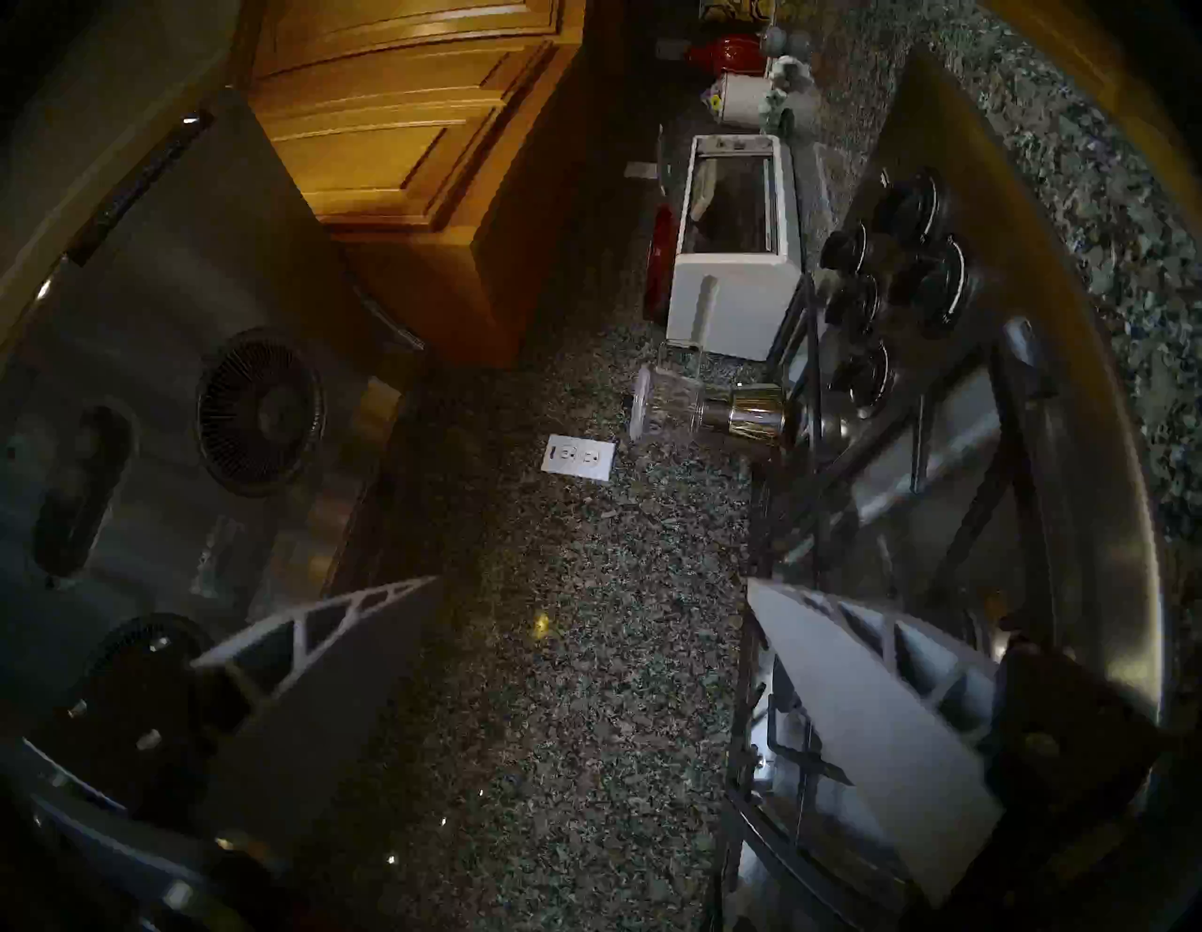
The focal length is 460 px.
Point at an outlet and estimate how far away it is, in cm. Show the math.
Pixel: (569, 454)
Endpoints: (544, 450), (611, 462)
Span in the image = sqrt((611 - 544)^2 + (462 - 450)^2) = 68 px
Actual span: about 11.3 cm
Depth = focal length * actual span / span in the image = 460 * 11.3 / 68 = 76.4 cm
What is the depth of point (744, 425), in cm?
55.0
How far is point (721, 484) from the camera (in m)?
0.72
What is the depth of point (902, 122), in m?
0.31
